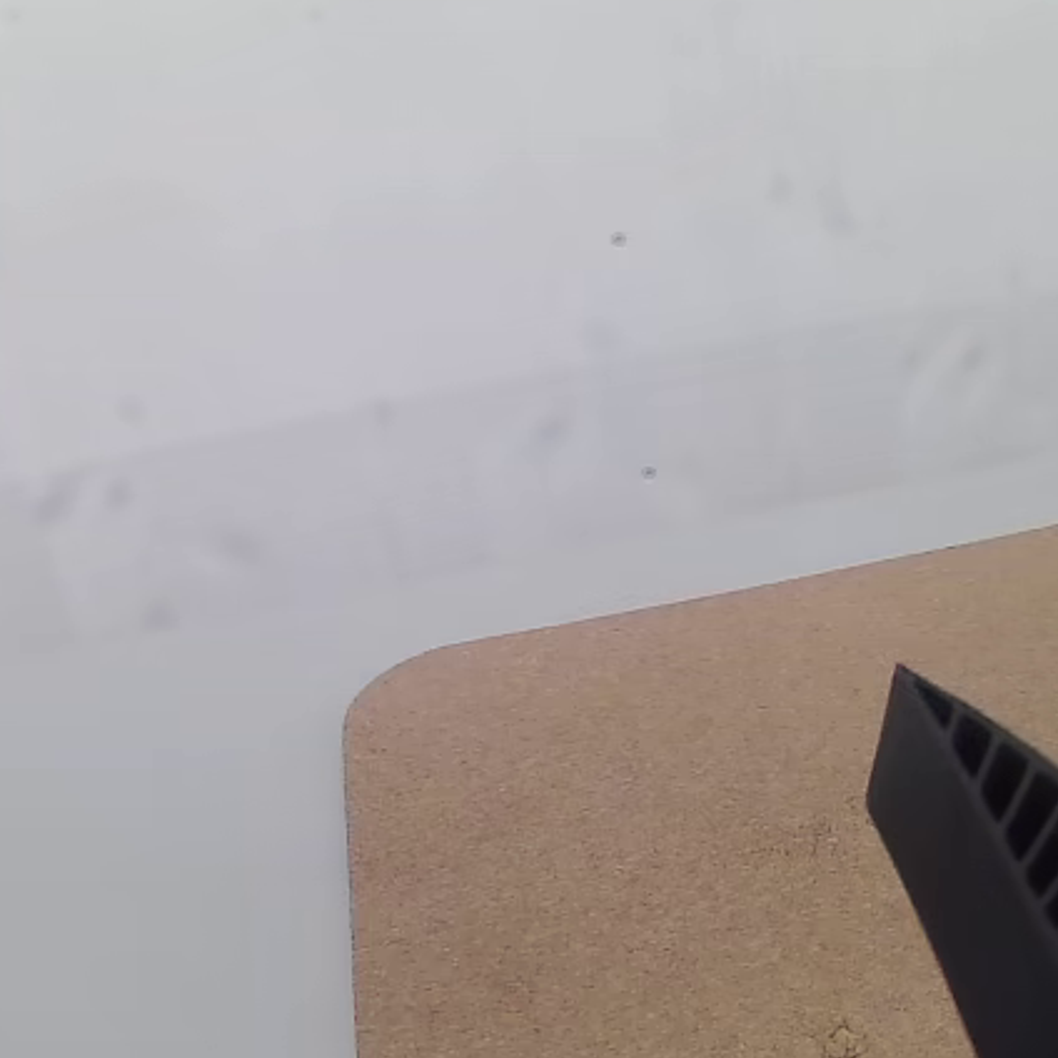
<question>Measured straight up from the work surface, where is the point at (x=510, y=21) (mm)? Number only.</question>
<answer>139</answer>
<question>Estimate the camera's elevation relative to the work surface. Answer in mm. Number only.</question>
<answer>286</answer>
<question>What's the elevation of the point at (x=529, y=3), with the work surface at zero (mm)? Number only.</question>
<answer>148</answer>
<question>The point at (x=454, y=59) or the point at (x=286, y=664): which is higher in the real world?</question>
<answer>point at (x=454, y=59)</answer>
